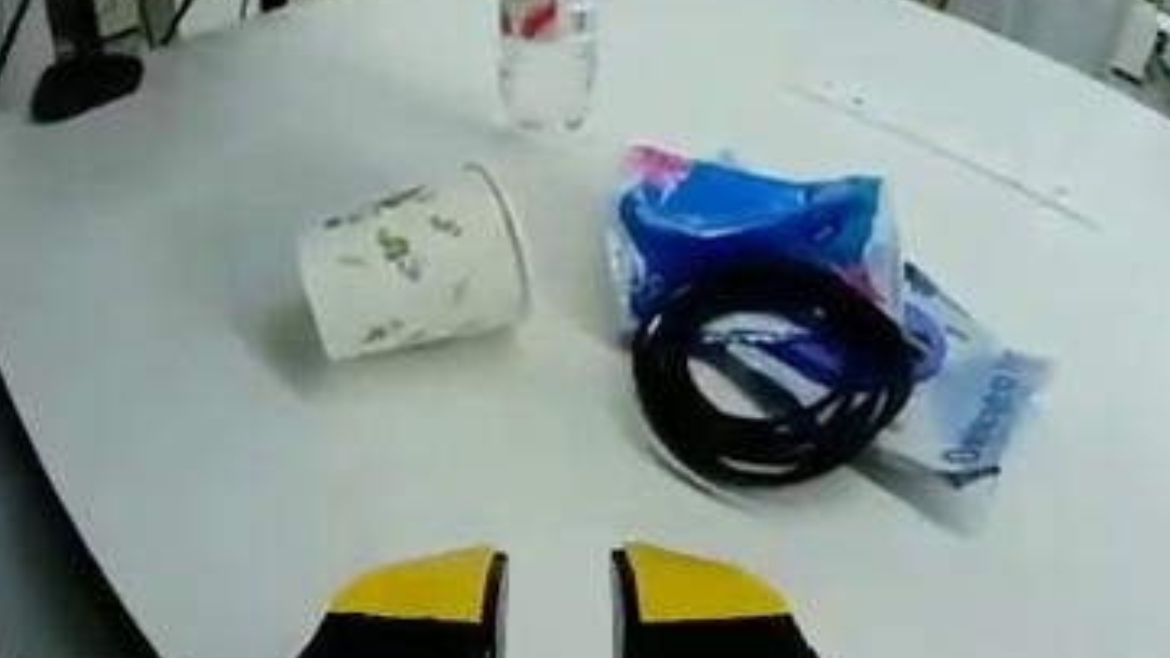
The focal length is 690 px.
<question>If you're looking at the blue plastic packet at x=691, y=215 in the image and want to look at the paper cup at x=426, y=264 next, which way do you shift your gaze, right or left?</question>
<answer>Left</answer>
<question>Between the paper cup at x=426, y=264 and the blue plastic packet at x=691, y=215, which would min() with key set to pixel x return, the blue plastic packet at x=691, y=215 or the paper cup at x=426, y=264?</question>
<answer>The paper cup</answer>
